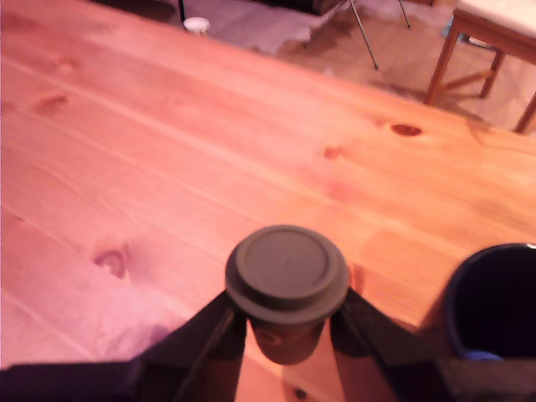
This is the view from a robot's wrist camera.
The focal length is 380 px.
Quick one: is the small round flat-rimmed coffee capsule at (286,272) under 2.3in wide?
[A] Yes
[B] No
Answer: A
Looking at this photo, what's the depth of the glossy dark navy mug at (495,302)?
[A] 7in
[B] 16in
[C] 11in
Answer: A
